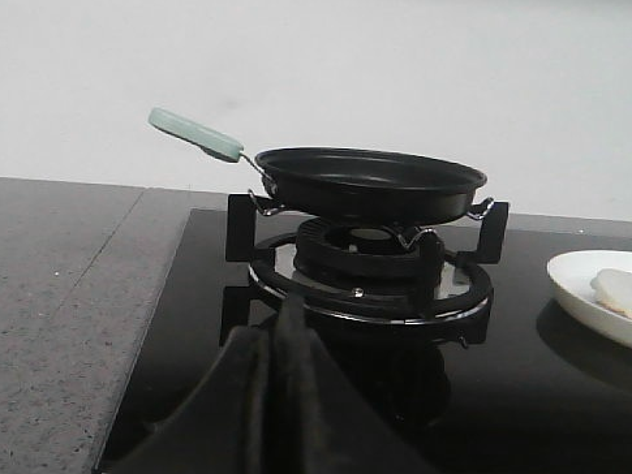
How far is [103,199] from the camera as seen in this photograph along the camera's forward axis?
0.669 m

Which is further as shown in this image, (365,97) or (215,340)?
(365,97)

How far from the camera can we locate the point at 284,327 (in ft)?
0.419

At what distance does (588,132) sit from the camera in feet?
2.521

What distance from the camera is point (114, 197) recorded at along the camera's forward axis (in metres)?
0.685

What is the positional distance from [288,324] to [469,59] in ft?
2.166

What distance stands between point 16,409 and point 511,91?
628mm

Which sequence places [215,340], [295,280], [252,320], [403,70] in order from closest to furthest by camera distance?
[215,340] < [252,320] < [295,280] < [403,70]

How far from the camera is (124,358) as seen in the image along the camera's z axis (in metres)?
0.348

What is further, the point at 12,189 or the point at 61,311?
the point at 12,189

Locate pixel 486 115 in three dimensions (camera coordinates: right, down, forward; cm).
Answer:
(19.6, -14.0, 74.9)

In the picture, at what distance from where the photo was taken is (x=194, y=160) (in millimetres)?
733

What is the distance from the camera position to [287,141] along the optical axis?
28.97 inches

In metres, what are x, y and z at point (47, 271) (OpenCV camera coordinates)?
(-0.197, 0.025, 0.461)

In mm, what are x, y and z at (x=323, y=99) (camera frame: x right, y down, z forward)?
(9, -156, 724)

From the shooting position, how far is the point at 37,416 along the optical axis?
29.0 centimetres

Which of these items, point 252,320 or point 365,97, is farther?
point 365,97

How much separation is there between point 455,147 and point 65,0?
0.461m

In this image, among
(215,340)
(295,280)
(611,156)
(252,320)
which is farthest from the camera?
(611,156)

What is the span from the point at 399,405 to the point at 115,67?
0.524 m

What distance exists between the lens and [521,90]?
74.4 cm

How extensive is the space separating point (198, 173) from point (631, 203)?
20.60 inches

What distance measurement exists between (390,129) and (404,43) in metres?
0.095
